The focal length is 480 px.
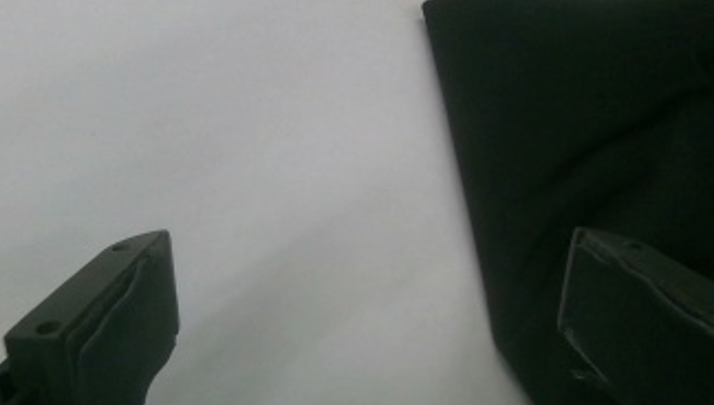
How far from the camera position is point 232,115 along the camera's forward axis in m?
0.17

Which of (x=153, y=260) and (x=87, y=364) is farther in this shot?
(x=153, y=260)

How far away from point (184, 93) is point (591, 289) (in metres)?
0.14

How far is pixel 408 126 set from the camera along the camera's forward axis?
0.609ft

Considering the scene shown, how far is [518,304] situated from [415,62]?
105 millimetres

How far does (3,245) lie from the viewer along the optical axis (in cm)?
12.7

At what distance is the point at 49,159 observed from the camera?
5.58 inches

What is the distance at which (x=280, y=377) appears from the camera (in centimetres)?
13.2

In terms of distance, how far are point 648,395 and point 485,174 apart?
0.366 ft

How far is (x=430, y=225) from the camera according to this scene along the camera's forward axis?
169 mm

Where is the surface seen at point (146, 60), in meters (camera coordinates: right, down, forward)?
(-0.075, -0.051, 0.167)

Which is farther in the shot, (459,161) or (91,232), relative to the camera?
(459,161)

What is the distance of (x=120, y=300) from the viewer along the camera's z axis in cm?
7.2

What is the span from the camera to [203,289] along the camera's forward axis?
0.14 metres

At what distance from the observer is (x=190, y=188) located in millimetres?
150

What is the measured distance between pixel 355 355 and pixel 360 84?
103mm

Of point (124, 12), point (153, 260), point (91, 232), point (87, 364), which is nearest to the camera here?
point (87, 364)

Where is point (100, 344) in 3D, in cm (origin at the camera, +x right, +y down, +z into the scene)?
(-3.7, 2.0, 6.5)

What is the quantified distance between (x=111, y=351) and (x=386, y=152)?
0.13 meters

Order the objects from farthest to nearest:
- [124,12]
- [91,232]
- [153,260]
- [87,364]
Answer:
[124,12] → [91,232] → [153,260] → [87,364]

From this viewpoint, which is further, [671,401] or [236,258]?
[236,258]

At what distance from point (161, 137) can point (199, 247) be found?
0.04 meters

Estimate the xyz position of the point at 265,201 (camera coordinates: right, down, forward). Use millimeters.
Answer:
(-30, 0, 156)
